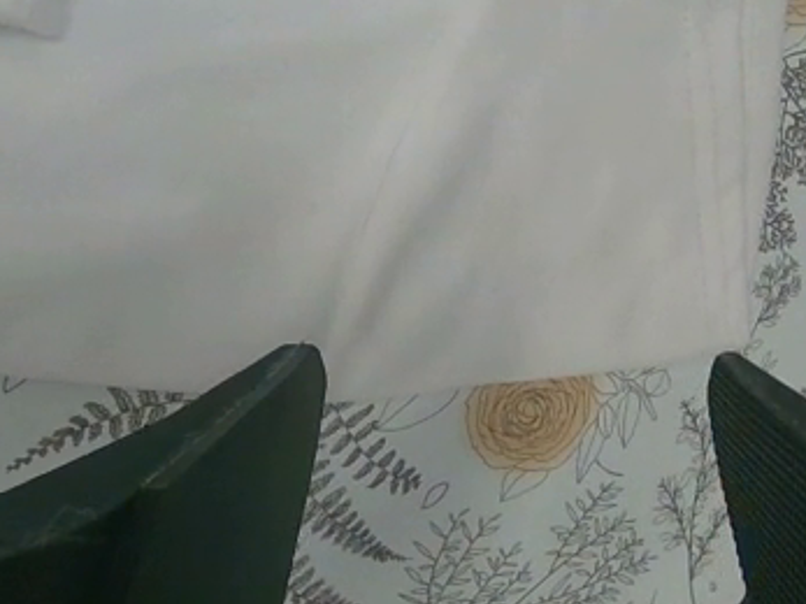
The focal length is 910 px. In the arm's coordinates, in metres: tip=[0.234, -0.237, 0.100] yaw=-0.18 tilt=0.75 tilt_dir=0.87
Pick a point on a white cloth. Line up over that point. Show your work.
White cloth: pixel (407, 94)
Going straight down, the gripper lands at: (366, 253)
Error right in the image ≈ 0.011 m
Error up in the image ≈ 0.039 m
Image right, in the arm's axes = (cos(yaw), sin(yaw)) = (cos(-0.18), sin(-0.18)) = (0.984, -0.179)
Image up, in the arm's axes = (-sin(yaw), cos(yaw)) = (0.179, 0.984)
Move = error right × image right + error up × image up = 0.011 × (0.984, -0.179) + 0.039 × (0.179, 0.984) = (0.018, 0.036) m
Target = tip + move = (0.234, -0.237) + (0.018, 0.036) = (0.252, -0.201) m
Length of the move = √(0.018² + 0.036²) = 0.040 m
Already lined up (within 0.02 m)? 0.040 ≥ 0.02, so no
